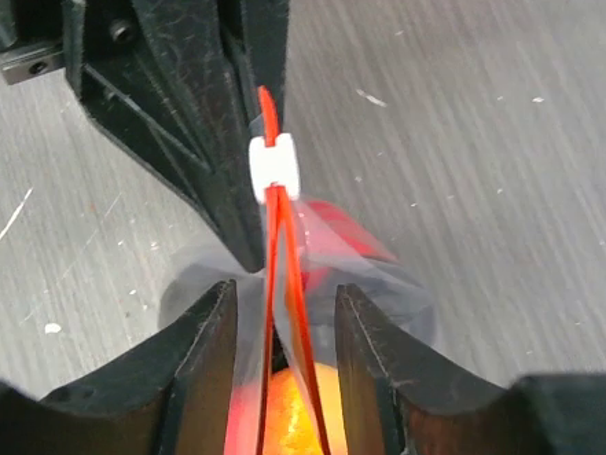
Is point <303, 168> nearer to the camera than point <248, 103>, or the other way round? Point <248, 103>
Could you check if point <562, 363> is closer to the camera than 50cm? Yes
Point <344, 65>: less than 60cm from camera? Yes
Can you tell me which is farther away, point <605, 322> or point <386, 367>? Point <605, 322>
i need the depth for point <217, 359>
I need it in cm. Round it. Approx. 11cm
Quick check: how far is point <303, 168> from point <386, 367> in cm? Round it. Approx. 30cm
Estimate the distance that separates point <605, 322> and point <217, 359>. I need it in cm. Round it. Approx. 35cm
Could you tell me how far apart point <344, 65> and point <562, 363> really are in cm? Round it. Approx. 26cm
